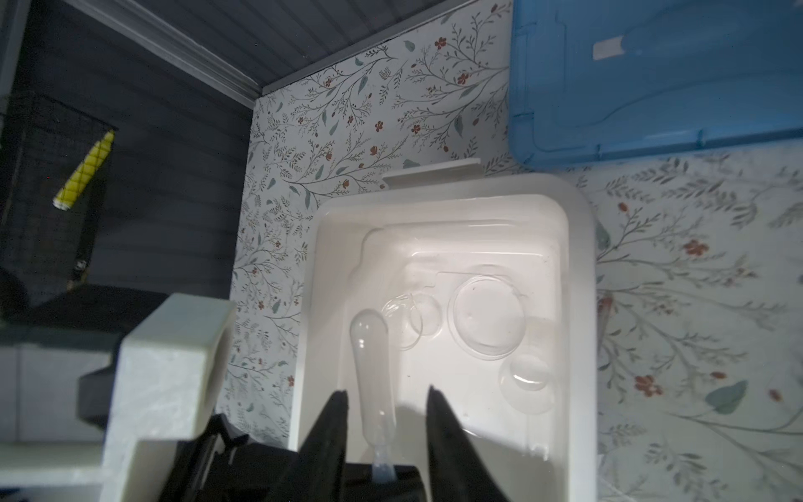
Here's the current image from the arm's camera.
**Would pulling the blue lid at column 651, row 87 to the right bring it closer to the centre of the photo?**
no

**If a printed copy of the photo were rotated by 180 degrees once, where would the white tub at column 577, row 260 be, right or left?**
left

